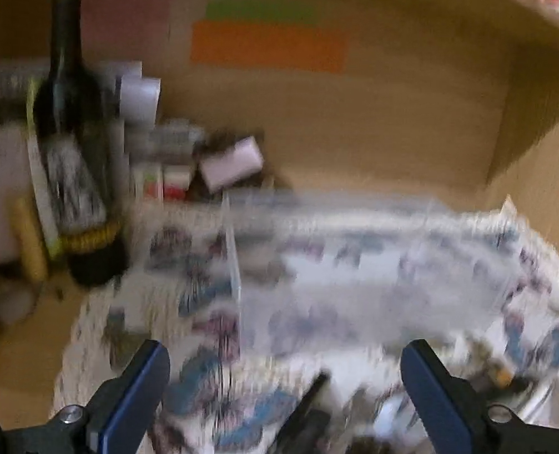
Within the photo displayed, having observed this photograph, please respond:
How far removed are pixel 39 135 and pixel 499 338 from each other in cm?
47.5

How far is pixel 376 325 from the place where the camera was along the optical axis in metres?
0.25

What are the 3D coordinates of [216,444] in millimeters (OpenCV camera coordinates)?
(-41, 136, 181)

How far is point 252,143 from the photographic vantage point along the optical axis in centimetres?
40.1

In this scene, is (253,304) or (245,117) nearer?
(253,304)

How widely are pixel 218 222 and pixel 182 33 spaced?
0.823ft

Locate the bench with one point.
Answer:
[9, 384]

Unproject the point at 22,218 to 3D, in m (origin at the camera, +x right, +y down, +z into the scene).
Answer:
(-0.262, -0.015, 0.276)

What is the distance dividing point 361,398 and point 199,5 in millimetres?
462

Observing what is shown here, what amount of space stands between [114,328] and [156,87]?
8.96 inches

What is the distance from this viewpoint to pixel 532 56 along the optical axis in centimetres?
39.6

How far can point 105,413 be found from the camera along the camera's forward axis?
2.62 inches

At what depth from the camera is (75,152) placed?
245 millimetres

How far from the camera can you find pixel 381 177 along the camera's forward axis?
525mm

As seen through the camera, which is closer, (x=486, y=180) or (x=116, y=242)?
(x=116, y=242)

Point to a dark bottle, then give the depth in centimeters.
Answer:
(75, 145), 24.3 centimeters

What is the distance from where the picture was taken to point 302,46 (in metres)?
0.41

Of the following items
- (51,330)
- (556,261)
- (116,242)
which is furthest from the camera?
(556,261)

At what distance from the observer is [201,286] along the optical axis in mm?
314
